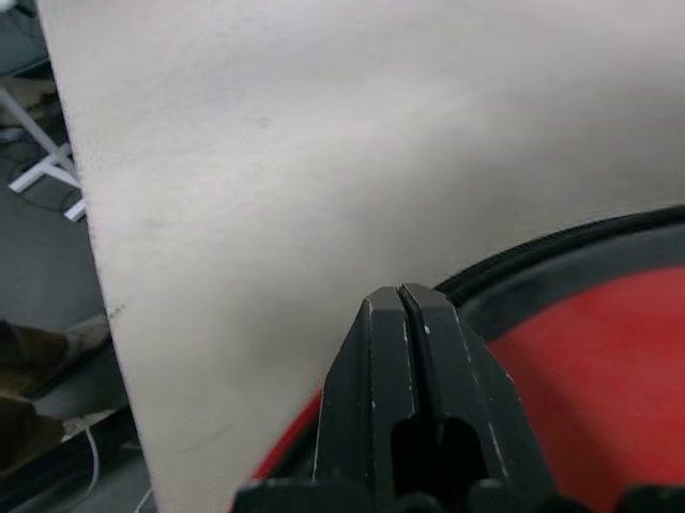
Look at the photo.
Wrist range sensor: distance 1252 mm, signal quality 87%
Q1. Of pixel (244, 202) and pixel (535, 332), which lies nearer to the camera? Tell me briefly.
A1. Pixel (535, 332), by the look of it.

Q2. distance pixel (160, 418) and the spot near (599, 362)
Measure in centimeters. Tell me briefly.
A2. It comes to 11 centimeters.

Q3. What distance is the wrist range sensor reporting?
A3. 1252 mm

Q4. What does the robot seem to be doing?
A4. Reaching for a round item

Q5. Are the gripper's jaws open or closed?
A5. Closed, or nearly so

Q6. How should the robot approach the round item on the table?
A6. Move in slowly and grip it gently by its rim so it isn't knocked or scratched.

